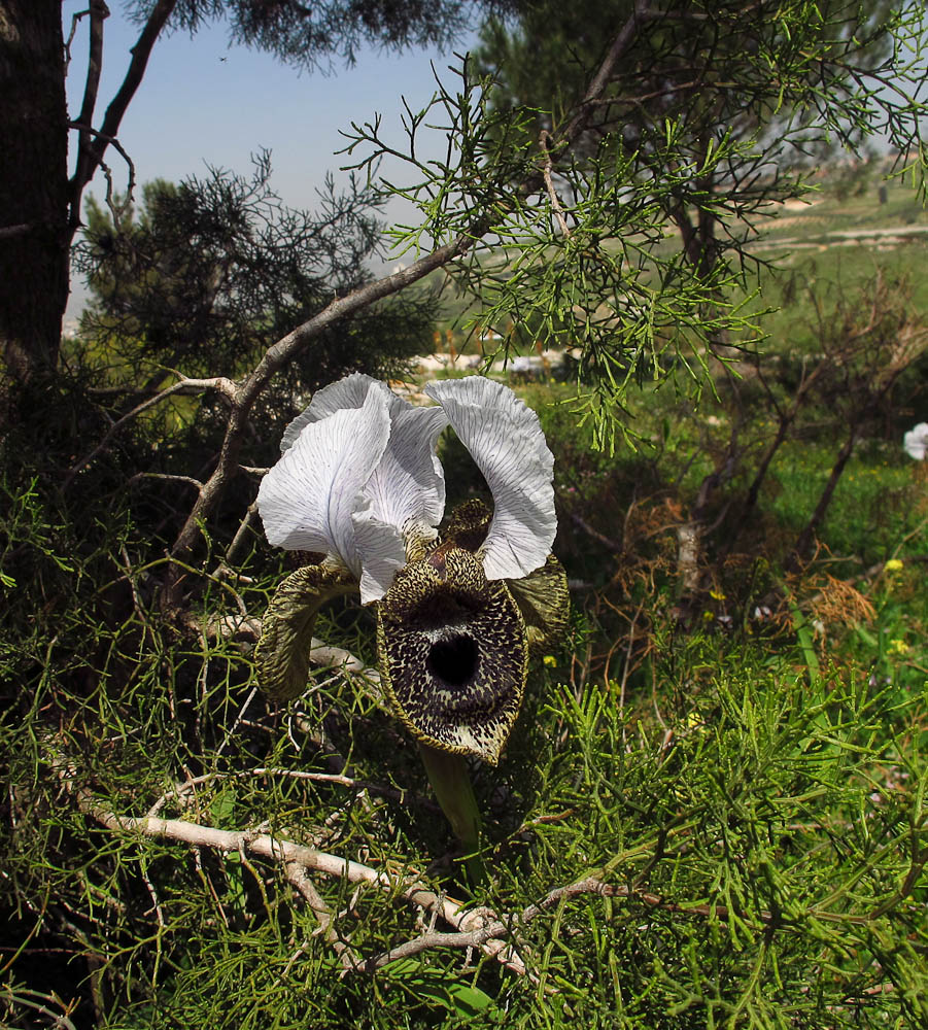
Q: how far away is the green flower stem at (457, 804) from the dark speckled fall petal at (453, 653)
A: 60 millimetres.
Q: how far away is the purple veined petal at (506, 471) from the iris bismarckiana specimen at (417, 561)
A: 44 millimetres.
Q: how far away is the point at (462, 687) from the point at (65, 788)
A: 208 millimetres.
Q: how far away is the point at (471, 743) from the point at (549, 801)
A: 77 millimetres.
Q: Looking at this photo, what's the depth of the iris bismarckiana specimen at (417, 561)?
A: 365 millimetres.
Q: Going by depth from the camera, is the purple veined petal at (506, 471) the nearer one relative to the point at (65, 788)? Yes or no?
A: Yes.
